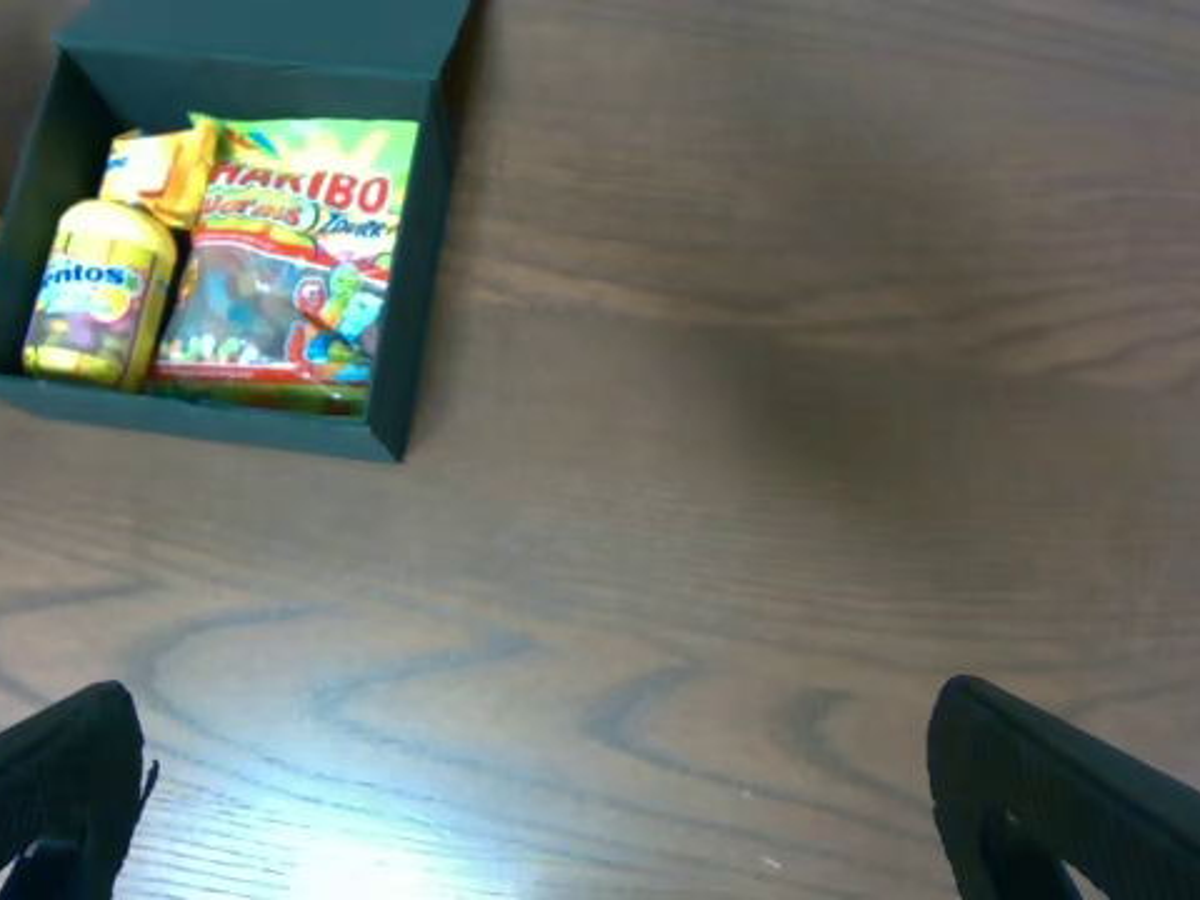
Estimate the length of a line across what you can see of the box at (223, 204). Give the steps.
Actual size: about 21.3 cm
Edges: (15, 177), (441, 233)
Size in the image = sqrt((441 - 15)^2 + (233 - 177)^2) = 430 px
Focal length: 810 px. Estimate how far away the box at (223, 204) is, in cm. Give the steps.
Distance = focal length * actual size / size in the image = 810 * 21.3 / 430 = 40.1 cm
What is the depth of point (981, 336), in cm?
44.4
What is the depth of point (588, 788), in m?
0.394
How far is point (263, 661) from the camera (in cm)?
41.1
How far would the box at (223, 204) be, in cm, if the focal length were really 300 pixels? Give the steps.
Distance = focal length * actual size / size in the image = 300 * 21.3 / 430 = 14.9 cm
